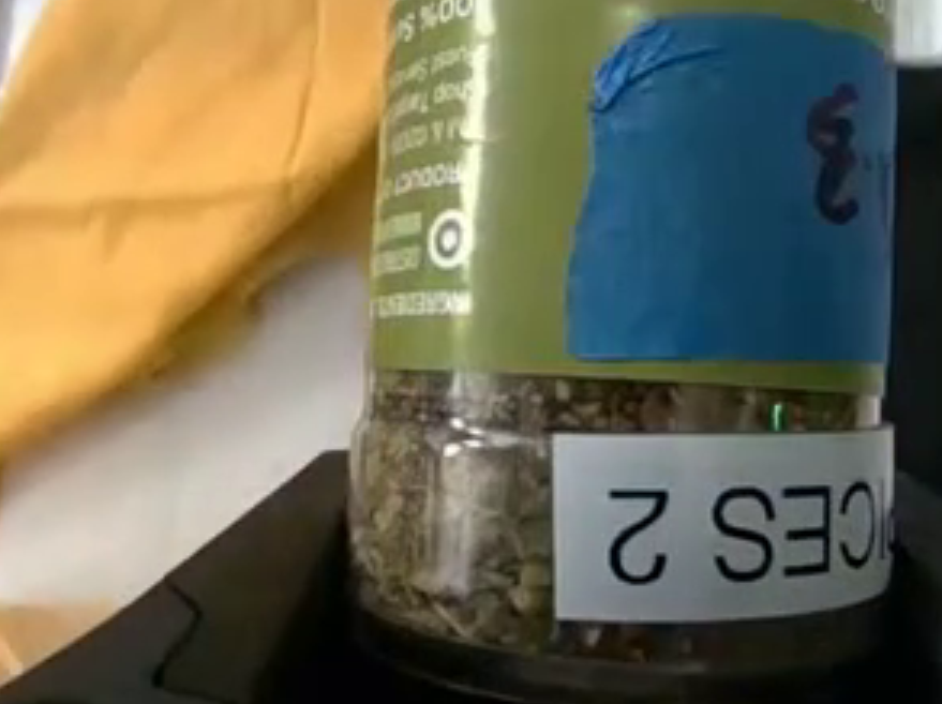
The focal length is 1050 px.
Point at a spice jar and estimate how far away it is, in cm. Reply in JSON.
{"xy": [625, 448], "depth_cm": 6.8}
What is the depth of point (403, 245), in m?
0.080
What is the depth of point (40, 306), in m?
0.354
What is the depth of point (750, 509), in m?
0.068
